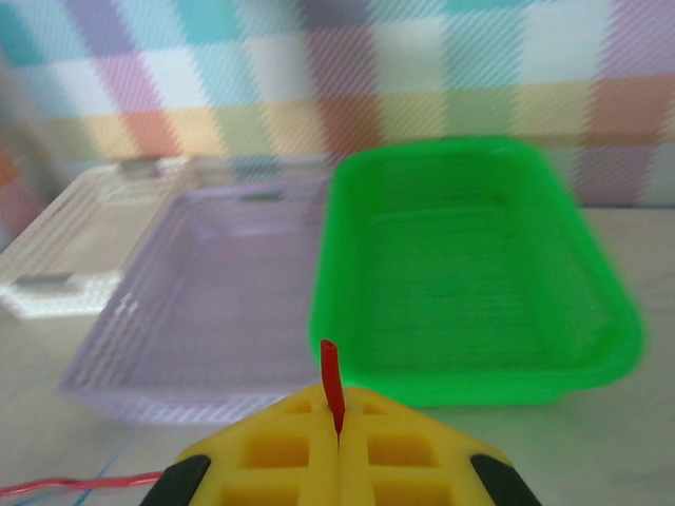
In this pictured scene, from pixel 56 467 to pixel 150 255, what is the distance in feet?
0.813

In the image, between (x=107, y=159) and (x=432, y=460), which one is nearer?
(x=432, y=460)

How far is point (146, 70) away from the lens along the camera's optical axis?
0.623 meters

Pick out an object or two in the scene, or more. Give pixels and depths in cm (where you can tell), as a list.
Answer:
- green basket [464,264]: 51.6 cm
- red cable [332,380]

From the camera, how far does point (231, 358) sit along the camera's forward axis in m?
0.473

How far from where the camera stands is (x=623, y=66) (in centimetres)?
47.2

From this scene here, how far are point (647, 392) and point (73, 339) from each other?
647 mm

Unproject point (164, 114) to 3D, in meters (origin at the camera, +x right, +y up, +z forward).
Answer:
(-0.274, 0.228, 0.669)

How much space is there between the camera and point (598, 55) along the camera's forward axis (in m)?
0.470

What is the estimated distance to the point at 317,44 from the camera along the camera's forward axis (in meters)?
0.537

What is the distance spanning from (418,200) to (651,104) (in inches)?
11.72

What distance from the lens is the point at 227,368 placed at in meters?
0.463

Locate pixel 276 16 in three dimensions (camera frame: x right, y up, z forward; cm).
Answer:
(-7.1, 30.5, 52.6)

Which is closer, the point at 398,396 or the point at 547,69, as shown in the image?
the point at 398,396

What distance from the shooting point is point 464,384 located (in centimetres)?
30.8

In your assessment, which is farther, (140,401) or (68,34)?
(68,34)

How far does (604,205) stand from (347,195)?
372 mm

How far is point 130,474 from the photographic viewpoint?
392mm
